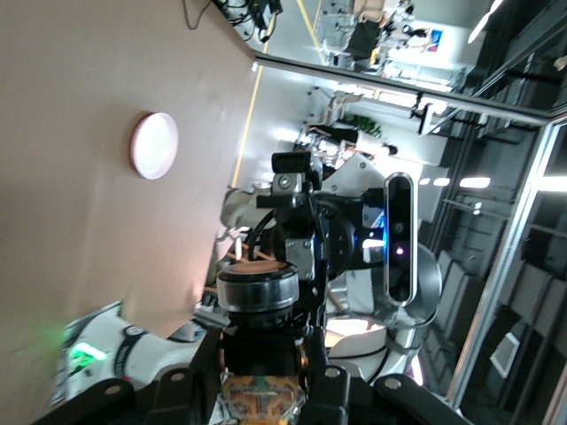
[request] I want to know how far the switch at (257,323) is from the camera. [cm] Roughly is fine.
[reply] approximately 14 cm
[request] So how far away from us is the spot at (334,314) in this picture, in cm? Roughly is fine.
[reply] approximately 34 cm
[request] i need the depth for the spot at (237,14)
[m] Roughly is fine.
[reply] approximately 1.19 m
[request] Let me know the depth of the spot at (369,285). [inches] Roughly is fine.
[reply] approximately 13 in
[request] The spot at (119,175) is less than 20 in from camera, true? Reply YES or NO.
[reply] NO
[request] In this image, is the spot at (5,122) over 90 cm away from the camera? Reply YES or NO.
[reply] NO
